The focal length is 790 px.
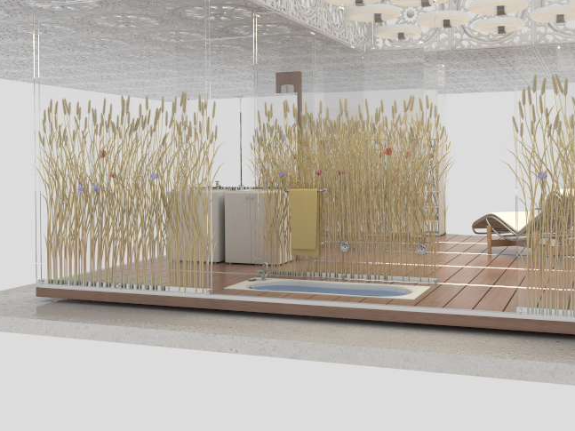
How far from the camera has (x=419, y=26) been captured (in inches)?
282

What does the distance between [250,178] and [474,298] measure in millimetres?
3518

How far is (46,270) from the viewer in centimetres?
731

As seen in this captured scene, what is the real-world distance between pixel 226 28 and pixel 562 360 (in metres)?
6.11

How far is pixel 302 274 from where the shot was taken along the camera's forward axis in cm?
772

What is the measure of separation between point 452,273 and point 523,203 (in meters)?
2.31

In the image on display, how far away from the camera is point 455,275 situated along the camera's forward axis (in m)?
7.76

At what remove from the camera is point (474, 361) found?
526 cm

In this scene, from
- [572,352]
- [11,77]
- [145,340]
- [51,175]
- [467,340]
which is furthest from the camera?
[11,77]

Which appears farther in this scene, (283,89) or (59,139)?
(283,89)

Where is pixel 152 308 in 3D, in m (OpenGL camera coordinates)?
(-1.20, -0.82, -7.00)

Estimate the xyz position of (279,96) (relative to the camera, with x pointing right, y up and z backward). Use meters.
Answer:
(-0.08, 1.17, -7.69)

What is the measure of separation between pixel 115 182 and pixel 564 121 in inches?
148

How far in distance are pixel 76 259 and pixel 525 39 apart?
4.28 metres

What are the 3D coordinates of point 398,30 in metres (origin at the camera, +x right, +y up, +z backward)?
(1.03, 1.71, -7.23)

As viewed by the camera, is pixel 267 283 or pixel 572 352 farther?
pixel 267 283

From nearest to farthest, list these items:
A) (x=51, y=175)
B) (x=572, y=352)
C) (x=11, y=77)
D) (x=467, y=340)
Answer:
(x=572, y=352) → (x=467, y=340) → (x=51, y=175) → (x=11, y=77)

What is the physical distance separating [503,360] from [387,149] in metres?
2.68

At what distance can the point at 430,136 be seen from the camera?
23.6 feet

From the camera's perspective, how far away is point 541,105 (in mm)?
5637

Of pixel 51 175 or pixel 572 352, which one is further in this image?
pixel 51 175

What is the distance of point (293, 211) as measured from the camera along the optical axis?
762 centimetres

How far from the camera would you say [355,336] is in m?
5.86
